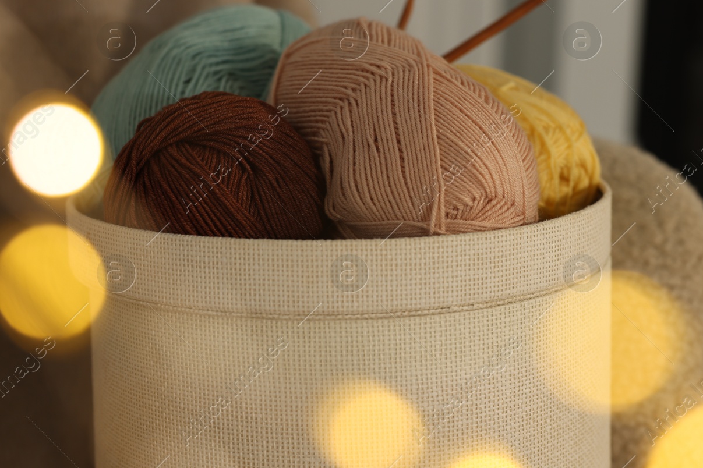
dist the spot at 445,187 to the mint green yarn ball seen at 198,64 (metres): 0.14
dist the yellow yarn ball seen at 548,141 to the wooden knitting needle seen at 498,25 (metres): 0.09
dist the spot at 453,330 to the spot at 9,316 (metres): 0.24
